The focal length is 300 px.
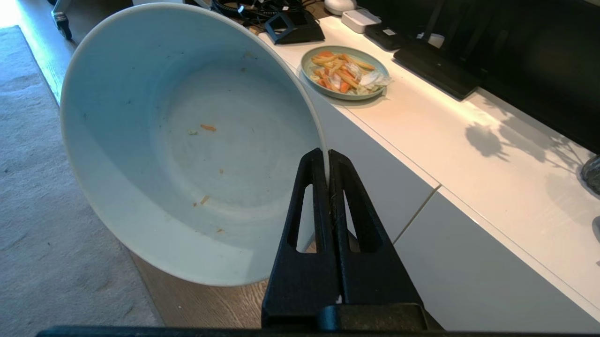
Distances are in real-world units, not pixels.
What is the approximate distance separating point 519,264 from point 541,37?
48.8 cm

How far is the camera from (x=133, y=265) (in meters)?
0.76

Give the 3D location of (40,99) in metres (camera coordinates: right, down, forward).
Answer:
(-0.940, -0.258, 1.095)

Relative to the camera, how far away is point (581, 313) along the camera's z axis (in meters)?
0.40

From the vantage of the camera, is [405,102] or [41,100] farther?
[41,100]

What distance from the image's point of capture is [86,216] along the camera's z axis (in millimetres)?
823

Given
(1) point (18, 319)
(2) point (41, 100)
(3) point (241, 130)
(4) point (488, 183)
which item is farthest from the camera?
(2) point (41, 100)

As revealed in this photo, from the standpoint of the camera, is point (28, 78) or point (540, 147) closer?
point (540, 147)

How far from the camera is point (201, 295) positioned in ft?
2.40

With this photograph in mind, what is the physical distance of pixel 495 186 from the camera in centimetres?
52.0

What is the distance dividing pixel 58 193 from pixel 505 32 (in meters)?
1.20

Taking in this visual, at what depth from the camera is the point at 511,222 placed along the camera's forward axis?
1.556 ft

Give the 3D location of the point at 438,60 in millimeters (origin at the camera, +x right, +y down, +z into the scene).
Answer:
(337, -272, 737)

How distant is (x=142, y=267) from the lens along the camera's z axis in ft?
2.47

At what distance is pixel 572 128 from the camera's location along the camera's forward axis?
637 mm

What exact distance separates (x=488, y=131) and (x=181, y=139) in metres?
0.64

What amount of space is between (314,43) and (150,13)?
714 mm

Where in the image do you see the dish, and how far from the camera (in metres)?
[187, 140], 0.165 metres
